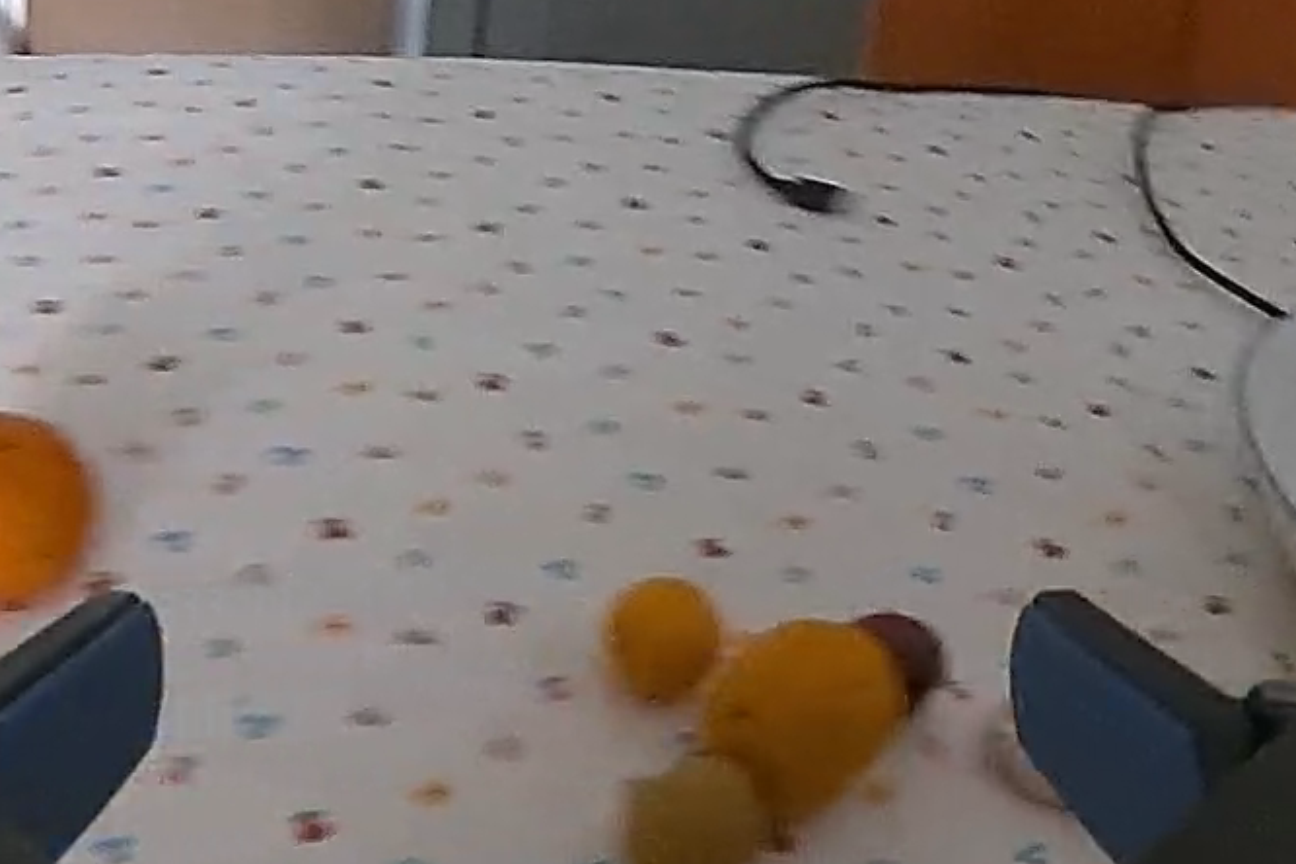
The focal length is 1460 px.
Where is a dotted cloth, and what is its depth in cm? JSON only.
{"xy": [417, 292], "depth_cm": 42.3}
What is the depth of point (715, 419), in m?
0.388
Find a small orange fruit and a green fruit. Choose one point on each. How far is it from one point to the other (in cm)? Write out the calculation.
Small orange fruit: pixel (660, 637), depth ~ 28.9 cm
Green fruit: pixel (699, 831), depth ~ 24.3 cm
Gap in the image plane ~ 2.5 cm
Depth gap = 28.9 - 24.3 = 4.6 cm
Straight-line distance = sqrt(gap in the image plane**2 + depth gap**2) = sqrt(2.5**2 + 4.6**2) = 5.2 cm
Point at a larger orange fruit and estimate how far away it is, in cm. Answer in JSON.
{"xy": [806, 715], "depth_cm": 25.7}
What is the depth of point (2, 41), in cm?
159.9
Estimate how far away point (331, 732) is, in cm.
27.7
